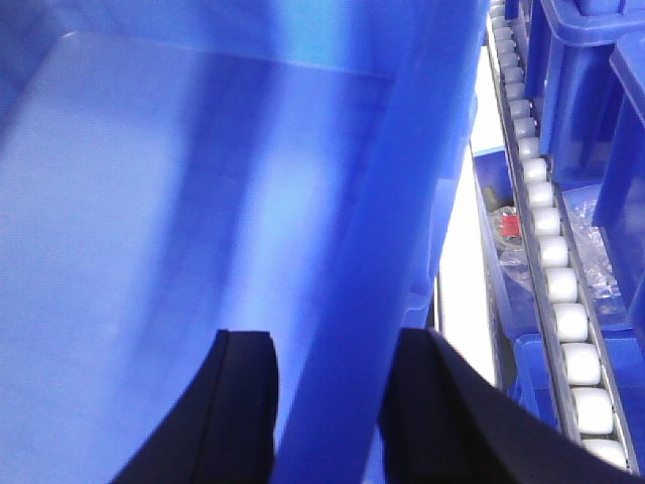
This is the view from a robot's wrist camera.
Depth estimate for the spot at pixel x=468, y=307, please. Answer: 38.7 cm
Please tell me whether the spot at pixel x=56, y=72 or the spot at pixel x=72, y=247 is farther from the camera. Answer: The spot at pixel x=56, y=72
Estimate depth: the spot at pixel x=260, y=402. Answer: 8.5 cm
I want to know how far the spot at pixel x=201, y=233 is from the camera. Answer: 29.5 cm
If you stretched a string from the spot at pixel x=468, y=307 straight to the spot at pixel x=171, y=189, how long would it be? Answer: 23.7 cm
I want to know how far the spot at pixel x=171, y=189 is from the camera. Answer: 30.8 cm
I'd like the distance from the camera to the spot at pixel x=349, y=288. Answer: 10.3 cm
I need the actual distance from the spot at pixel x=260, y=402 to the spot at pixel x=72, y=247, not the on-screen one. Answer: 25.6 cm
